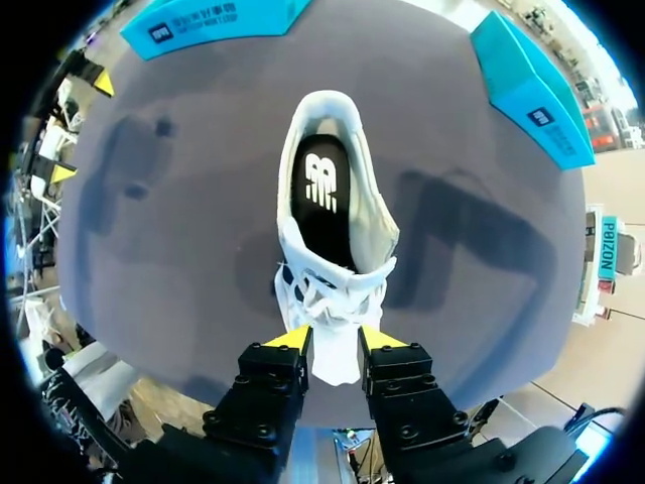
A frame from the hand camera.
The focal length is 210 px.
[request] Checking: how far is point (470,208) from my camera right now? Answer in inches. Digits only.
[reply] 10.6
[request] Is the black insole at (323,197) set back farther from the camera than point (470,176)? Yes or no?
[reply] No
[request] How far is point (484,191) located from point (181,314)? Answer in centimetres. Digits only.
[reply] 48.8
